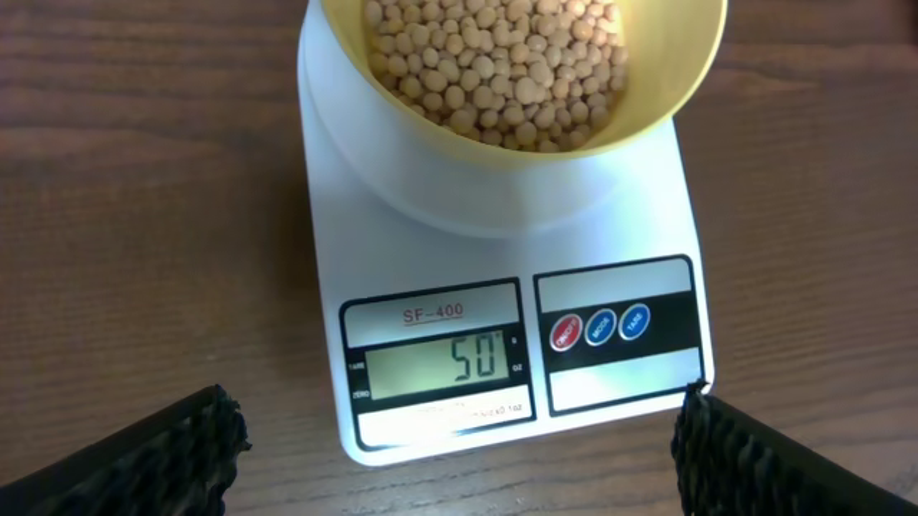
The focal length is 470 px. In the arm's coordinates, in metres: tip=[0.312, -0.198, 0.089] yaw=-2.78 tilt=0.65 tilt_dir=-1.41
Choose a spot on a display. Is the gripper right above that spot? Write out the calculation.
Display: at (456, 360)
Going straight down, the gripper lands at: (427, 388)
Gap right in the picture ~ 0.010 m
Gap up in the picture ~ 0.010 m
Picture right, in the arm's axes = (cos(yaw), sin(yaw)) = (cos(-2.78), sin(-2.78)) = (-0.935, -0.354)
Picture up, in the arm's axes = (-sin(yaw), cos(yaw)) = (0.354, -0.935)
Move = gap right * picture right + gap up * picture up = 0.010 * (-0.935, -0.354) + 0.010 * (0.354, -0.935) = (-0.006, -0.013) m
Target = tip + move = (0.312, -0.198) + (-0.006, -0.013) = (0.306, -0.211) m
Length of the move = sqrt((-0.006)**2 + (-0.013)**2) = 0.014 m
Lined up (within 0.02 m)? 0.014 < 0.02, so yes
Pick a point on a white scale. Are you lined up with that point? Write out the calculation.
White scale: at (514, 307)
Going straight down, the gripper lands at: (427, 388)
Gap right in the picture ~ 0.032 m
Gap up in the picture ~ 0.030 m
Picture right, in the arm's axes = (cos(yaw), sin(yaw)) = (cos(-2.78), sin(-2.78)) = (-0.935, -0.354)
Picture up, in the arm's axes = (-sin(yaw), cos(yaw)) = (0.354, -0.935)
Move = gap right * picture right + gap up * picture up = 0.032 * (-0.935, -0.354) + 0.030 * (0.354, -0.935) = (-0.019, -0.039) m
Target = tip + move = (0.312, -0.198) + (-0.019, -0.039) = (0.293, -0.237) m
Length of the move = sqrt((-0.019)**2 + (-0.039)**2) = 0.043 m
Lined up (within 0.02 m)? 0.043 >= 0.02, so no
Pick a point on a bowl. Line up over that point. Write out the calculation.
Bowl: at (670, 27)
Going straight down, the gripper lands at: (427, 388)
Gap right in the picture ~ 0.069 m
Gap up in the picture ~ 0.116 m
Picture right, in the arm's axes = (cos(yaw), sin(yaw)) = (cos(-2.78), sin(-2.78)) = (-0.935, -0.354)
Picture up, in the arm's axes = (-sin(yaw), cos(yaw)) = (0.354, -0.935)
Move = gap right * picture right + gap up * picture up = 0.069 * (-0.935, -0.354) + 0.116 * (0.354, -0.935) = (-0.023, -0.133) m
Target = tip + move = (0.312, -0.198) + (-0.023, -0.133) = (0.289, -0.331) m
Length of the move = sqrt((-0.023)**2 + (-0.133)**2) = 0.135 m
Lined up before moving (within 0.02 m)? 0.135 >= 0.02, so no
